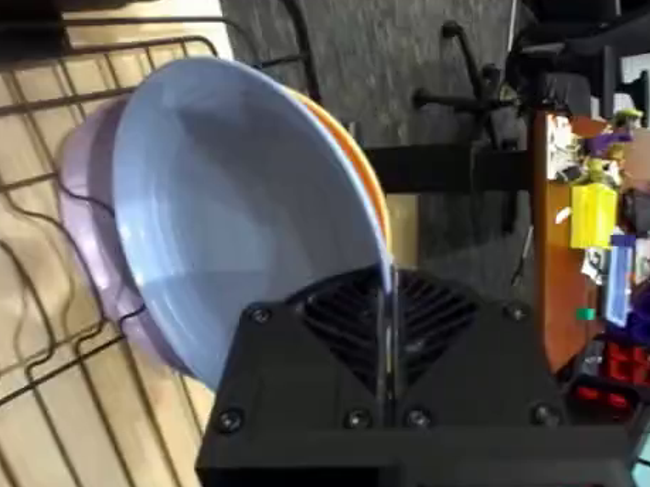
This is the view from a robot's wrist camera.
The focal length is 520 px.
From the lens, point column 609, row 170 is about 137cm away.
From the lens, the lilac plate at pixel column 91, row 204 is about 32cm away.
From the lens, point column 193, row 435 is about 42cm away.
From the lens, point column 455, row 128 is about 228cm away.
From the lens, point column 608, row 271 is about 157cm away.
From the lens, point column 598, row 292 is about 157cm away.
